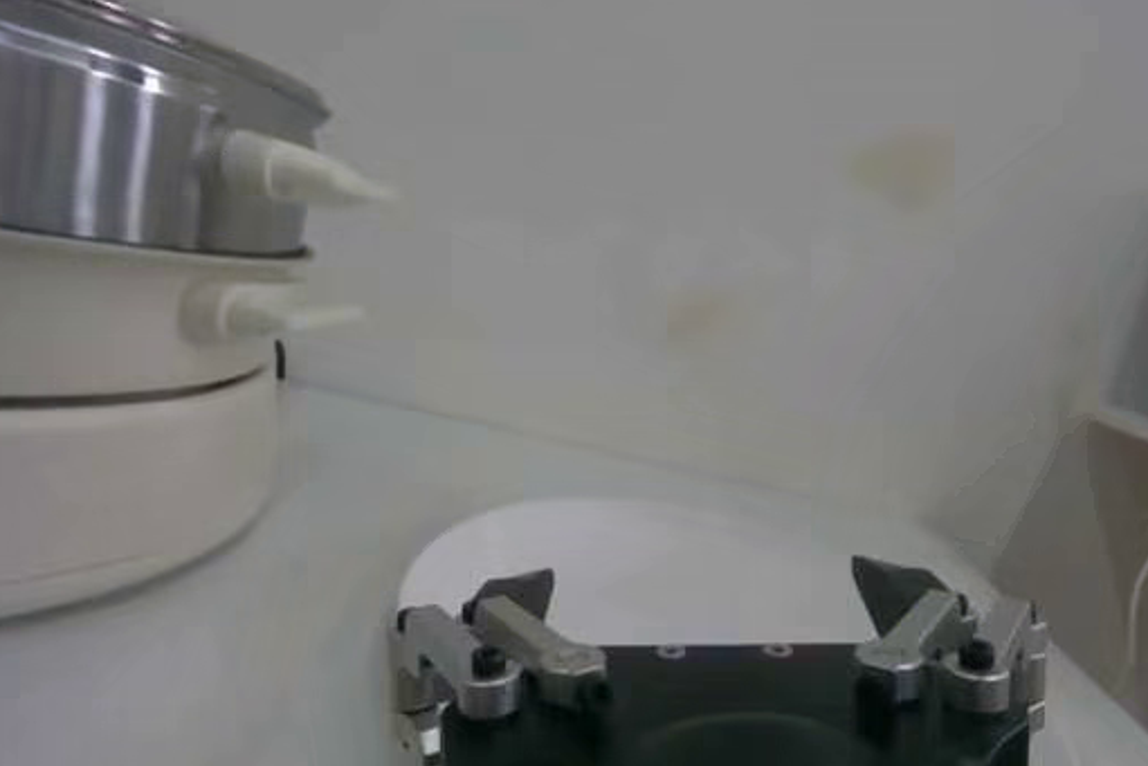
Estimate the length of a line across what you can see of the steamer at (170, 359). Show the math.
Physical size ≈ 21.9 cm
Edges: (170, 28), (170, 571)
Size in the image = 571 - 28 = 543 px
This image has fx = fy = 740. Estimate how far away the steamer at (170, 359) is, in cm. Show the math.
Distance from the camera = focal length * physical size / size in the image = 740 * 21.9 / 543 = 29.8 cm
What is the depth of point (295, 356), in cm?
67.1
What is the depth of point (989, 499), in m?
0.75
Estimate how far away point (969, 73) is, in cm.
68.0
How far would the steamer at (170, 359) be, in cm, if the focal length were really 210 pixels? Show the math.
Distance from the camera = focal length * physical size / size in the image = 210 * 21.9 / 543 = 8.5 cm
